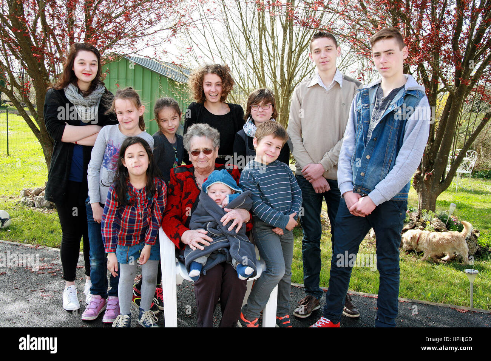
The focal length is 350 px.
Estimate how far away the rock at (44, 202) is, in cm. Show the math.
Endpoints: (33, 203), (53, 204)
Physical span ≈ 33.0 cm
Apparent span = √((53 - 33)² + (204 - 203)²) = 20 px
Depth = focal length · physical span / apparent span = 350 · 33.0 / 20 = 577.5 cm
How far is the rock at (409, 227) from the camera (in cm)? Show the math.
Endpoints: (401, 232), (415, 225)
Physical span ≈ 22.2 cm
Apparent span = √((415 - 401)² + (232 - 225)²) = 16 px
Depth = focal length · physical span / apparent span = 350 · 22.2 / 16 = 485.6 cm
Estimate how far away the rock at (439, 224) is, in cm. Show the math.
Endpoints: (432, 219), (447, 230)
Physical span ≈ 25.5 cm
Apparent span = √((447 - 432)² + (230 - 219)²) = 19 px
Depth = focal length · physical span / apparent span = 350 · 25.5 / 19 = 469.7 cm
